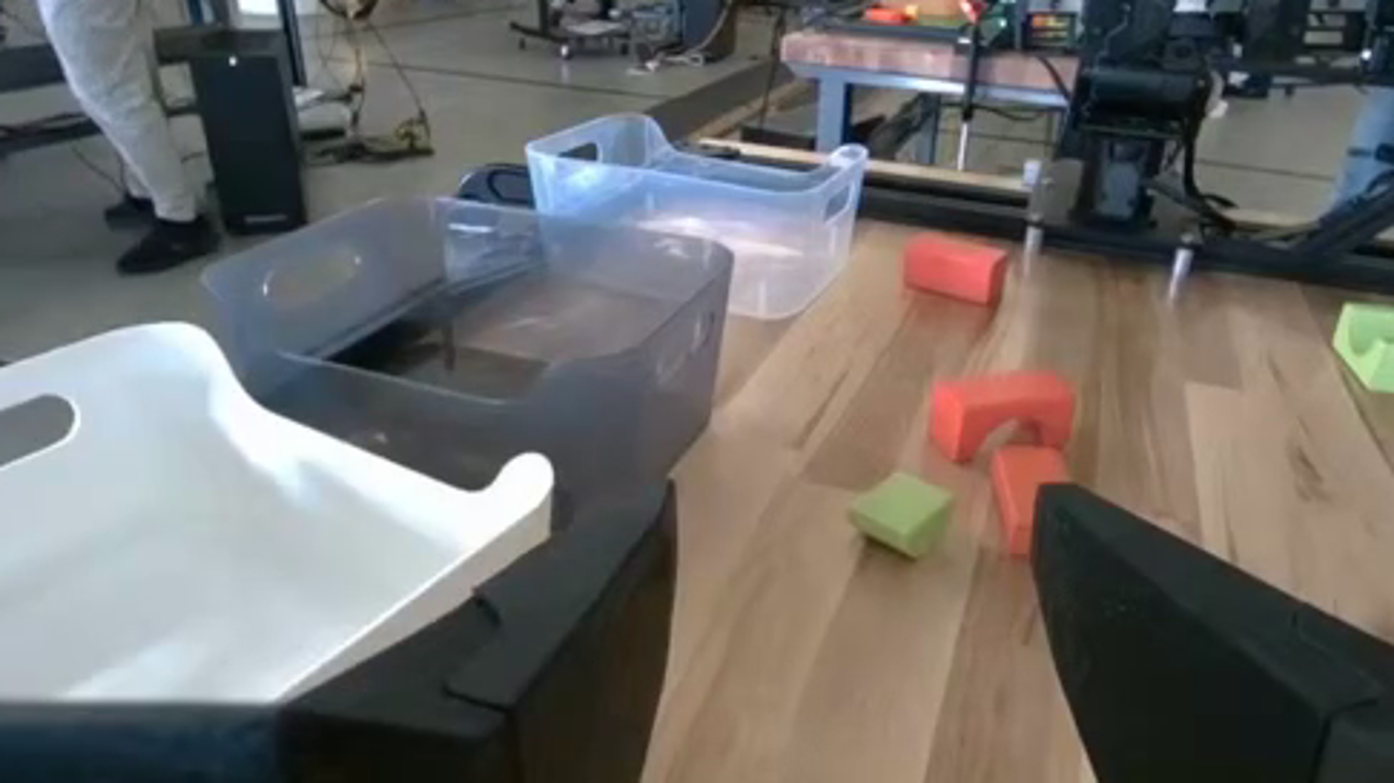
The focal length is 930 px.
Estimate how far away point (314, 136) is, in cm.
358.9
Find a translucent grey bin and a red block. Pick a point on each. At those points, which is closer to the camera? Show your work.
Translucent grey bin: pixel (471, 334), depth ≈ 52.1 cm
Red block: pixel (993, 400), depth ≈ 43.0 cm
Comparison: 43.0 < 52.1
Closer to the camera: red block
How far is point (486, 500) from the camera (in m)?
0.286
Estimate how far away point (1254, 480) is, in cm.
43.0
